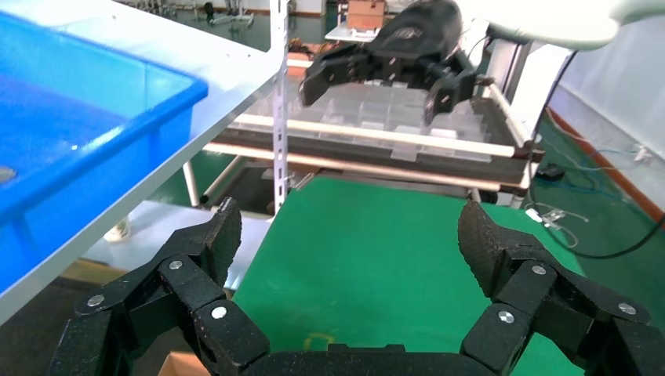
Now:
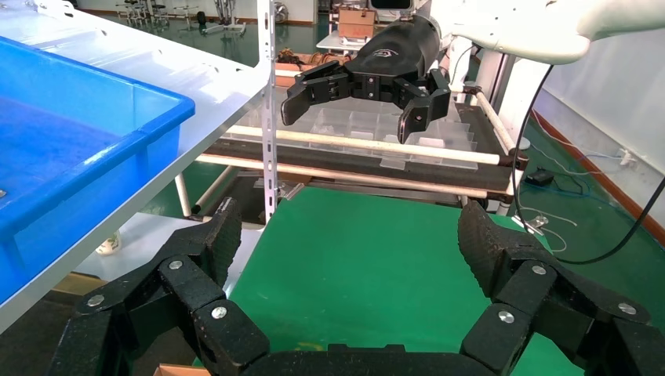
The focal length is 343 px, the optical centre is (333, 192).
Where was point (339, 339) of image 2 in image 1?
[350, 331]
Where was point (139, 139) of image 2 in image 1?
[150, 119]
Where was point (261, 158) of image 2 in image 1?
[271, 147]
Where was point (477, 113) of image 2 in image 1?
[489, 105]
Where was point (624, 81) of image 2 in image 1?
[642, 75]
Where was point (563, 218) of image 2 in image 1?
[574, 214]
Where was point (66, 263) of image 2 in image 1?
[76, 246]
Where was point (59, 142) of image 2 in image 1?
[68, 124]
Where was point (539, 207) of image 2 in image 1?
[549, 203]
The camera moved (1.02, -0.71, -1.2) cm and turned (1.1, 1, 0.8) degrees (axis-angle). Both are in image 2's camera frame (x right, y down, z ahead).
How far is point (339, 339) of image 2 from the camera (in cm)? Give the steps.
Same point in image 1: (350, 331)
Lens distortion: small
Corrected for the turn = (350, 331) rotated by (-1.1, -1, -0.8) degrees = (346, 338)
Disparity in x = 346 - 339 = 7 px, too small to triangulate
Estimated depth ≈ 50.5 cm
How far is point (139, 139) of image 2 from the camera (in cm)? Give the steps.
Same point in image 1: (150, 119)
Lens distortion: small
Corrected for the turn = (150, 119) rotated by (-1.1, -1, -0.8) degrees = (142, 128)
Disparity in y = 128 - 139 = -11 px
Pixels from centre = 128 - 192 = -64 px
Depth = (focal length * move down - pixels from centre * move ahead) / disparity = (343 * (-0.71) - (-64) * (-1.2)) / (-11) = (-243.53 - 76.8) / (-11) = -320.33 / (-11) = 29.1 cm
